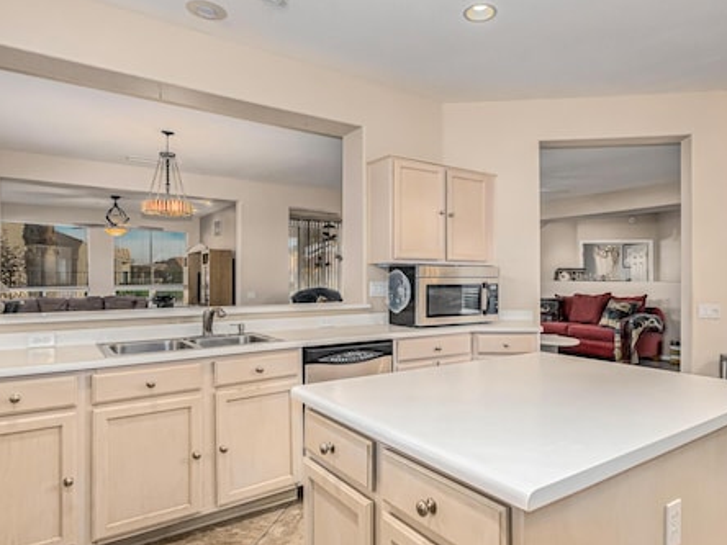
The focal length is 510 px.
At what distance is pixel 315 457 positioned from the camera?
149 cm

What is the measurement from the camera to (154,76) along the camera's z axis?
2.91 meters

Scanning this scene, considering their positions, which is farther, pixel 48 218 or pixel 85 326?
pixel 48 218

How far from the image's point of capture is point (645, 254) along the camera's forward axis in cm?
799

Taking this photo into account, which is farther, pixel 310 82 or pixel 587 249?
pixel 587 249

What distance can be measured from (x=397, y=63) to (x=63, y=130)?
11.2 ft

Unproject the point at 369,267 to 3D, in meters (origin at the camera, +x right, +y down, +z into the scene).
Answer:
(0.05, -0.04, 3.71)

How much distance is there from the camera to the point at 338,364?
2812 millimetres

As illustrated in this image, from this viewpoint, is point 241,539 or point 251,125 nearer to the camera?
point 241,539

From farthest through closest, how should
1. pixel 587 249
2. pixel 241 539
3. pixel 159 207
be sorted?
pixel 587 249, pixel 159 207, pixel 241 539

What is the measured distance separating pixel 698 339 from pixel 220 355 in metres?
3.50

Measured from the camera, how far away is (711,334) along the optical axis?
3.66 metres

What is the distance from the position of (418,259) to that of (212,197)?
14.6 feet

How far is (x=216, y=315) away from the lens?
3103 millimetres

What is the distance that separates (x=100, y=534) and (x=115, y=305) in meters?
3.97

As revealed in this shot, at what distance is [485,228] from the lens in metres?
3.78

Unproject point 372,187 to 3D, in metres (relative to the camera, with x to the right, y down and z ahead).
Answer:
(0.08, -0.61, 3.65)

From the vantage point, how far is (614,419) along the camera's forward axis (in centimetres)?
113

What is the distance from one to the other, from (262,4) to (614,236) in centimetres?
750

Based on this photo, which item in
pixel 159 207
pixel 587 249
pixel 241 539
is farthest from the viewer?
pixel 587 249

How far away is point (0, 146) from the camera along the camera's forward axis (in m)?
5.65

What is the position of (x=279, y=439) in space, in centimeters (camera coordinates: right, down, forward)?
(-43, 87, 268)

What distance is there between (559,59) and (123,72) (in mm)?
2588
